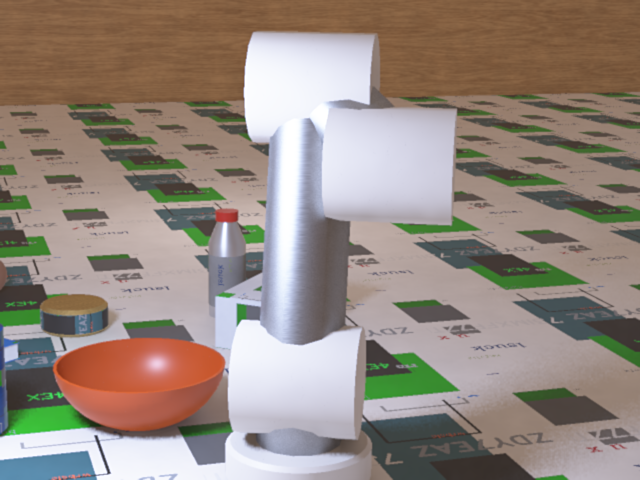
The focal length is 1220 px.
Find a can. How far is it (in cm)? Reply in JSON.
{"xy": [74, 315], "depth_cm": 151.1}
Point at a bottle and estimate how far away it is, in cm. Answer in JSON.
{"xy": [225, 255], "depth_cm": 158.9}
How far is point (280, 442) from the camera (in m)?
1.083
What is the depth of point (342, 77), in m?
1.067
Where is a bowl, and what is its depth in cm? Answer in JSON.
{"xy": [139, 375], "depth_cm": 132.3}
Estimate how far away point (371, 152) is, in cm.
103.4
